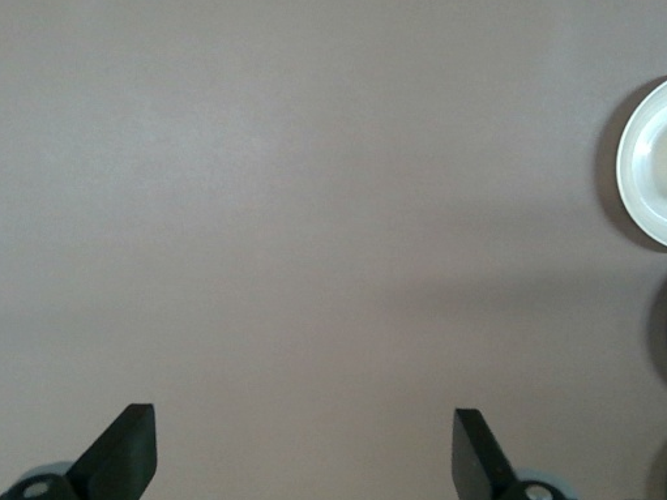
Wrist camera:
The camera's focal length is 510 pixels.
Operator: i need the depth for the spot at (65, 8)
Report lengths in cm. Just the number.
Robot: 55.0
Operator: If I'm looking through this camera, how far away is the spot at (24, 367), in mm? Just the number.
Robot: 607
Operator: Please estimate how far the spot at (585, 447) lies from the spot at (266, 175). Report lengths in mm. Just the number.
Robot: 493
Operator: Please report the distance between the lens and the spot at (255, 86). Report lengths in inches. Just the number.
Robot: 21.9
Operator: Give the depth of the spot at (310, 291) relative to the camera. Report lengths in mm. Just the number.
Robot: 584
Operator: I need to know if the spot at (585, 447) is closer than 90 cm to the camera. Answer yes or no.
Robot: Yes
